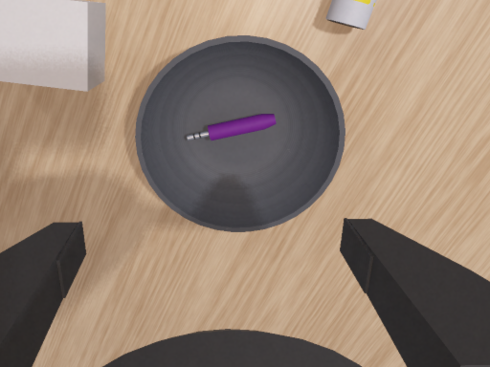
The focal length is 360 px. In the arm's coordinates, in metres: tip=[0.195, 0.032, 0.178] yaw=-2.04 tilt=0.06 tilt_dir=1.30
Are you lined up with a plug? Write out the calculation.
Plug: at (236, 127)
Where the gripper would land: (218, 138)
Offset right in the picture ≈ 0.011 m
Offset up in the picture ≈ 0.007 m
Picture right, in the arm's axes = (cos(yaw), sin(yaw)) = (cos(-2.04), sin(-2.04)) = (-0.452, -0.892)
Picture up, in the arm's axes = (-sin(yaw), cos(yaw)) = (0.892, -0.452)
Move = offset right × picture right + offset up × picture up = 0.011 × (-0.452, -0.892) + 0.007 × (0.892, -0.452) = (0.001, -0.013) m
Target = tip + move = (0.195, 0.032) + (0.001, -0.013) = (0.196, 0.019) m
Distance to move = √(0.001² + (-0.013)²) = 0.013 m
Lined up (within 0.02 m)? 0.013 < 0.02, so yes
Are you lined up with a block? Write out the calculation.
Block: at (38, 39)
Where the gripper would land: (218, 138)
Offset right in the picture ≈ -0.090 m
Offset up in the picture ≈ 0.058 m
Picture right, in the arm's axes = (cos(yaw), sin(yaw)) = (cos(-2.04), sin(-2.04)) = (-0.452, -0.892)
Picture up, in the arm's axes = (-sin(yaw), cos(yaw)) = (0.892, -0.452)
Move = offset right × picture right + offset up × picture up = -0.090 × (-0.452, -0.892) + 0.058 × (0.892, -0.452) = (0.092, 0.054) m
Target = tip + move = (0.195, 0.032) + (0.092, 0.054) = (0.287, 0.086) m
Distance to move = √(0.092² + 0.054²) = 0.107 m
Lined up (within 0.02 m)? 0.107 ≥ 0.02, so no
